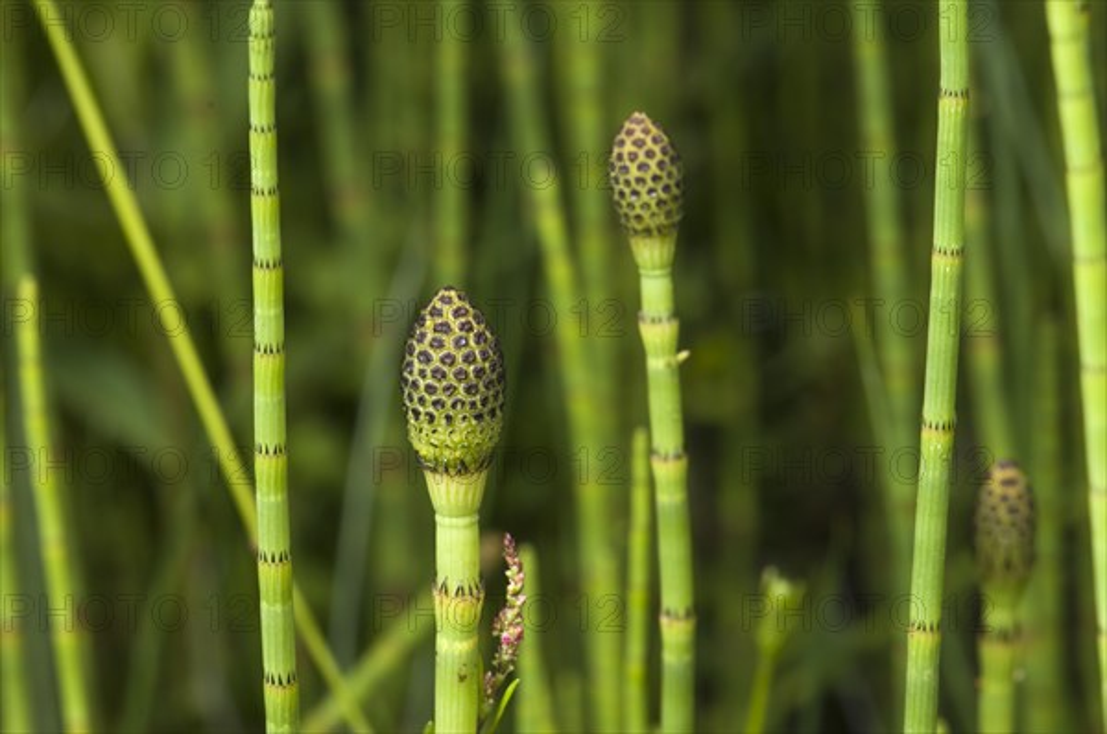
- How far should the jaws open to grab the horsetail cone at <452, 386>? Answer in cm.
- about 1.1 cm
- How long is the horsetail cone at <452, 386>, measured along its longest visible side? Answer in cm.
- about 2.0 cm
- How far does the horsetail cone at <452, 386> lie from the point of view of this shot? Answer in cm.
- about 28.0 cm
